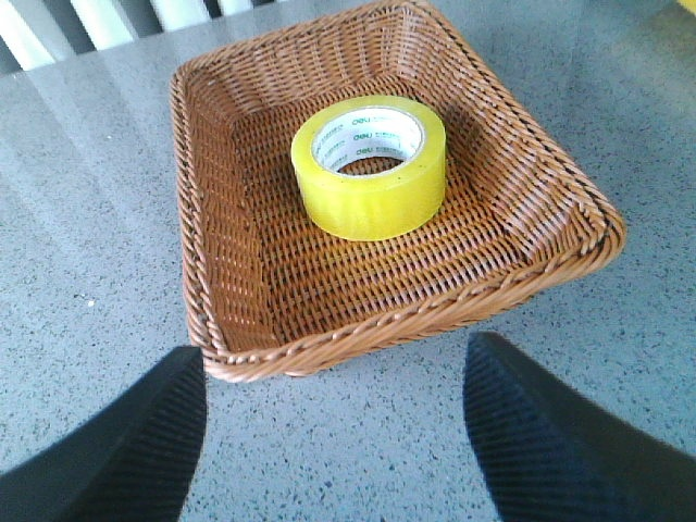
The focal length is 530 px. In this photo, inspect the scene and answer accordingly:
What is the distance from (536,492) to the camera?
8.4 cm

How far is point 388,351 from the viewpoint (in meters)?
0.330

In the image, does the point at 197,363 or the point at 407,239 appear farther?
the point at 407,239

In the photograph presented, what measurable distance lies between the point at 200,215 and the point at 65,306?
0.463 feet

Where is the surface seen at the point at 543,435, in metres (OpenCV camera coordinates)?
(0.030, 0.030, 0.082)

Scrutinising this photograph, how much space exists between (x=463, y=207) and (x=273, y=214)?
14.3 centimetres

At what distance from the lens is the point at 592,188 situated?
0.303 meters

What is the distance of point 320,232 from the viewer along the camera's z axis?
391 millimetres

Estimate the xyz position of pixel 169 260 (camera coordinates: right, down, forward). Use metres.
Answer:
(-0.138, 0.018, 0.410)

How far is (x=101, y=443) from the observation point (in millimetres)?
76

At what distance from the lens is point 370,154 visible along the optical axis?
433 mm

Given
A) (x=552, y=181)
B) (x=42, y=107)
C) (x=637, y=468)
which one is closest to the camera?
(x=637, y=468)

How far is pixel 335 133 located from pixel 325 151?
16 millimetres

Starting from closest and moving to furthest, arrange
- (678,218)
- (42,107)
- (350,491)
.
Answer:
(350,491) < (678,218) < (42,107)

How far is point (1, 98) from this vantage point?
62.0cm

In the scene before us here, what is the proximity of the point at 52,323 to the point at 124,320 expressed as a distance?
0.056 meters

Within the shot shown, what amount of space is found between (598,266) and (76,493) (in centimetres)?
26.1

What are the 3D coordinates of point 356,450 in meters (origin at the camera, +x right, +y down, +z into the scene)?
(0.004, 0.118, 0.295)

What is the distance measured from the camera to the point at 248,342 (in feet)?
0.986

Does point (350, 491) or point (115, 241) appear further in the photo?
point (115, 241)

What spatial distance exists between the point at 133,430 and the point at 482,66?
38.0 centimetres

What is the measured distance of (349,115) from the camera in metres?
0.402

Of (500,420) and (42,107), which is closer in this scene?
(500,420)
